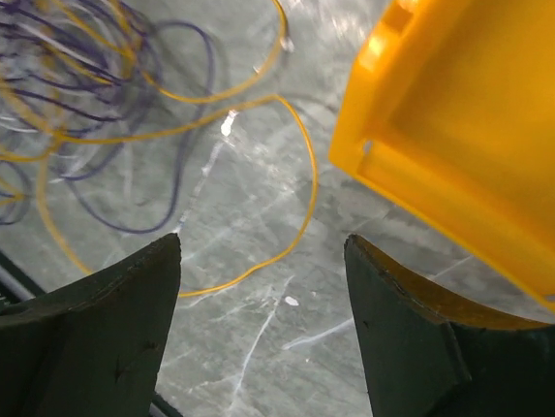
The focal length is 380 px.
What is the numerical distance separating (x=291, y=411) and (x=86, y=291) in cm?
19.7

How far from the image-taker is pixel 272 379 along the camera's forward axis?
24.4 centimetres

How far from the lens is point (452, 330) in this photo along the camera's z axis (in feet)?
0.202

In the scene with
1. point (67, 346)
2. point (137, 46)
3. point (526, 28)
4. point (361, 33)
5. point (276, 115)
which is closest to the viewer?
point (67, 346)

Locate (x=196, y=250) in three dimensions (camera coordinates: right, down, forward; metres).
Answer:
(-0.052, 0.027, 0.243)

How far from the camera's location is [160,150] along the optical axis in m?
0.236

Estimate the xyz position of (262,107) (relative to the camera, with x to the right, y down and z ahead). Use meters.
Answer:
(-0.008, -0.055, 0.206)

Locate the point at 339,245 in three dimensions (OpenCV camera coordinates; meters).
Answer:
(0.034, 0.020, 0.208)

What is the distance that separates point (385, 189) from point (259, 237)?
8.9 cm

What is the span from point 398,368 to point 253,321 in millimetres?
162

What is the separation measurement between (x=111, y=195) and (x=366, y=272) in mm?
202

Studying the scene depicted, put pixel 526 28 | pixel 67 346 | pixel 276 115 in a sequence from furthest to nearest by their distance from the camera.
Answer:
pixel 276 115, pixel 526 28, pixel 67 346

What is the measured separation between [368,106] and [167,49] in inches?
5.79

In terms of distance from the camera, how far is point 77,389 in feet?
0.242

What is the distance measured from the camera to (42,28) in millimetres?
250

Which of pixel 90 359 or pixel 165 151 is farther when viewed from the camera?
pixel 165 151

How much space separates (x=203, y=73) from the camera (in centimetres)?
21.4

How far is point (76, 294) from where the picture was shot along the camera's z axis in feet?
0.288

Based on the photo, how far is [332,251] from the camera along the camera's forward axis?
21.0 centimetres

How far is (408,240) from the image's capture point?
0.636 feet

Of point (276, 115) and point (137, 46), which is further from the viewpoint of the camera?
point (137, 46)

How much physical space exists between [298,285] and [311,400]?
75mm
